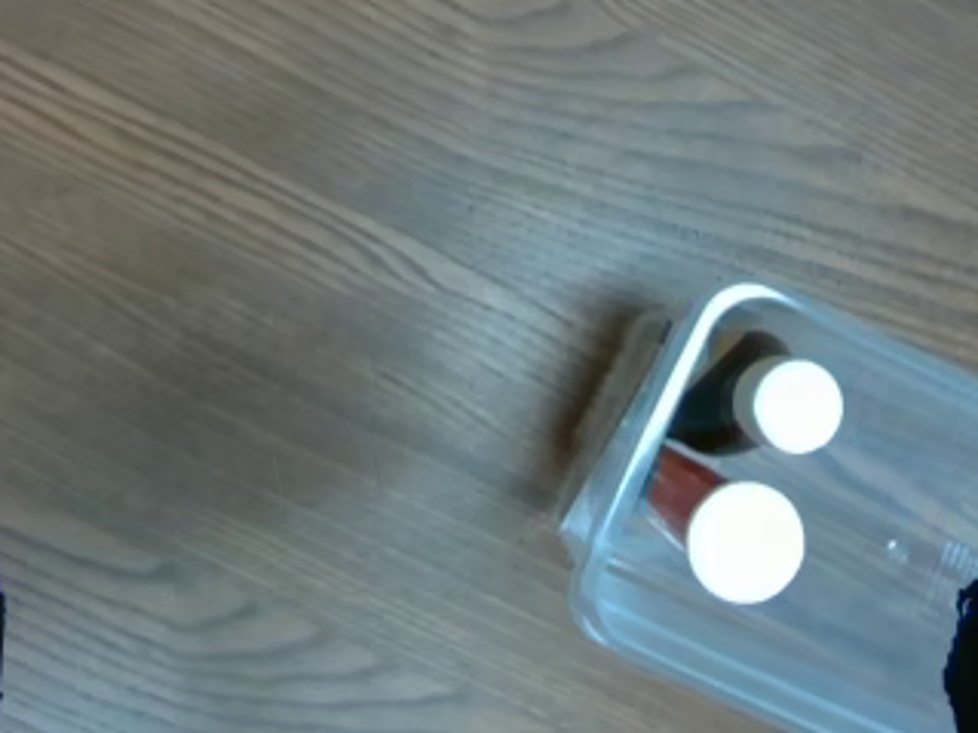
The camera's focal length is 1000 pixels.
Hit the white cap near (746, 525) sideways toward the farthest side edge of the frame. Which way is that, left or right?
left

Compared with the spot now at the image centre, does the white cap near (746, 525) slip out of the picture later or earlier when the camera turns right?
later

